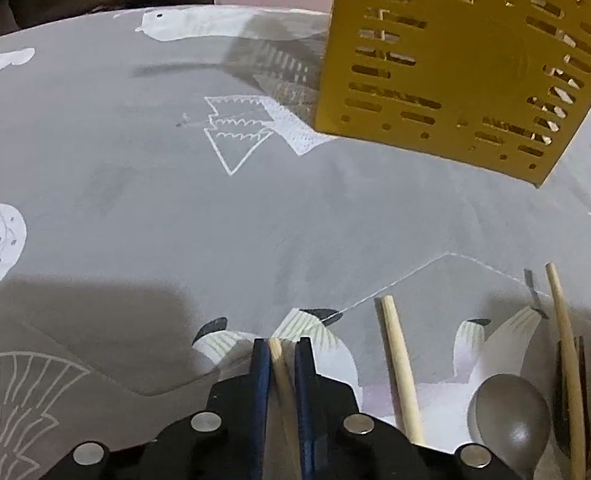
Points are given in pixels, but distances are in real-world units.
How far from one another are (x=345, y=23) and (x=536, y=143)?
12.7 centimetres

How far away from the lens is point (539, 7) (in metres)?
0.121

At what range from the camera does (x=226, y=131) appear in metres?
0.192

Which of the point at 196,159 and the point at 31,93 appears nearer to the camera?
the point at 196,159

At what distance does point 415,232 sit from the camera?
6.57 inches

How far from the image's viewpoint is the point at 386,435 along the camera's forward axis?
0.066 metres

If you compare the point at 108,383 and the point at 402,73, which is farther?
the point at 402,73

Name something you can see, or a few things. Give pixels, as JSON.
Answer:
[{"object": "pale chopstick", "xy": [289, 401]}]

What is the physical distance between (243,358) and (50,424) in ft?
0.252

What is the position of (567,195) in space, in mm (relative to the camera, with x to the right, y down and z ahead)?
(179, -32, 201)

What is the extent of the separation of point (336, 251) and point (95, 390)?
10.9 centimetres

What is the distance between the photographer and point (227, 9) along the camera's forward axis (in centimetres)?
28.1

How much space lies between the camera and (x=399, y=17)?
0.144 m

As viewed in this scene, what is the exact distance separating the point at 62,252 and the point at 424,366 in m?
0.155

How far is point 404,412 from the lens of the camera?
118 millimetres

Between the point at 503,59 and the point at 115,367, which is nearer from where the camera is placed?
the point at 115,367

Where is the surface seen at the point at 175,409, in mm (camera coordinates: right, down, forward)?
(-40, 56, 113)

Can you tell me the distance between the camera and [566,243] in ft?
0.576
